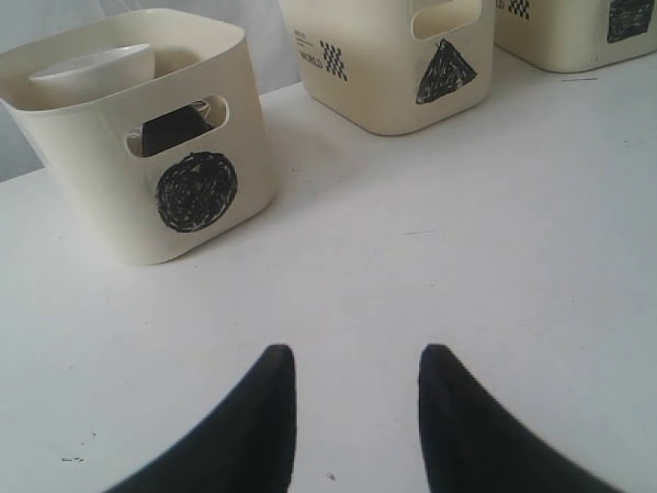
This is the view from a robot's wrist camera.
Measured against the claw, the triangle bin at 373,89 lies right.
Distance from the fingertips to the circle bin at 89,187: 32.4 centimetres.
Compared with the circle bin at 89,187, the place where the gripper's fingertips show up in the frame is lower.
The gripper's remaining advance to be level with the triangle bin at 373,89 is 43.5 centimetres.
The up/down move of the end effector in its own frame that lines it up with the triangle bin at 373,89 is 2.5 centimetres up.
